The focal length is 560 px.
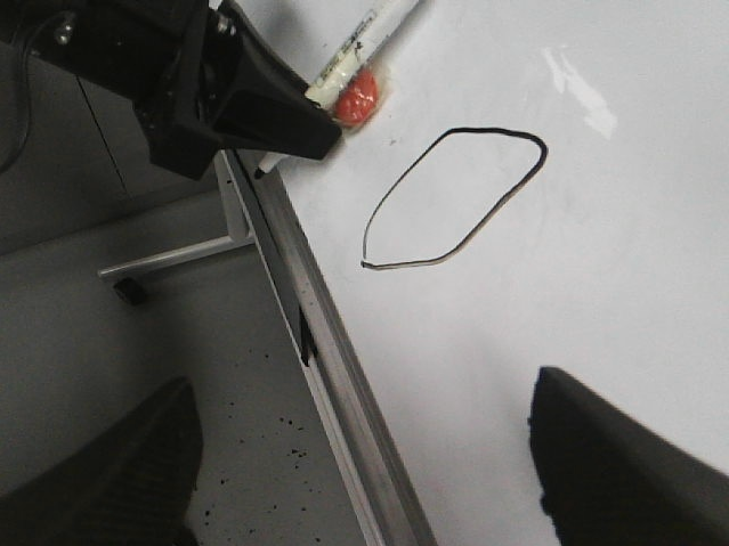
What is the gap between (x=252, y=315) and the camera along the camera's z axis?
4.123ft

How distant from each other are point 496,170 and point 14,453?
4.073ft

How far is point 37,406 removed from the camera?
1190 mm

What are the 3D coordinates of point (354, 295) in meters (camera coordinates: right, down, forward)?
(-0.005, 0.012, 0.284)

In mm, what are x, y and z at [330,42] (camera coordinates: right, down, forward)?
(-19, -130, 315)

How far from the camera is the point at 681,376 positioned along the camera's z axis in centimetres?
18.2

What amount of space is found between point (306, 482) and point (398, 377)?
2.976ft

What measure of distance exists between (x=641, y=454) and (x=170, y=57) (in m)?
0.223

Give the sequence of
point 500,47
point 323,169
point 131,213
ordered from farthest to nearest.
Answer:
point 131,213 > point 323,169 > point 500,47

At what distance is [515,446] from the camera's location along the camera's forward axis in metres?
0.219

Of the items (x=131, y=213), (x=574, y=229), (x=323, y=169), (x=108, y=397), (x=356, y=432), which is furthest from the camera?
(x=131, y=213)

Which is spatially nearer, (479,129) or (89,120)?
(479,129)

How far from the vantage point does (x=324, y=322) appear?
0.292 m

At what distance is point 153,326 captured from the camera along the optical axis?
1264 millimetres

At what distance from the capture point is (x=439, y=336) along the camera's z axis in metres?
0.247

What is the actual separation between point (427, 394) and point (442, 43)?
0.163 metres

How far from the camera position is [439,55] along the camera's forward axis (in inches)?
10.31

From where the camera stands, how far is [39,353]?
1.249m

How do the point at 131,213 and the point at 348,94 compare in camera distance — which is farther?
the point at 131,213

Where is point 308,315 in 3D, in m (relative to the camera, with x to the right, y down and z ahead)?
(-0.030, 0.022, 0.297)

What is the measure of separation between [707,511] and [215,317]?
1.256 metres

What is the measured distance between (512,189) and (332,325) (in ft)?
0.380

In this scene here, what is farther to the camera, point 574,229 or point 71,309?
point 71,309
